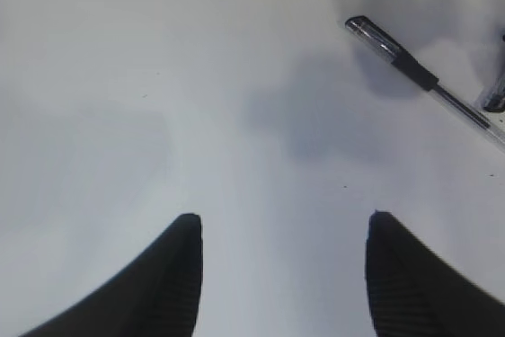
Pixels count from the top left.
finger-to-pen seen at (361, 26) gap:
19.3 centimeters.
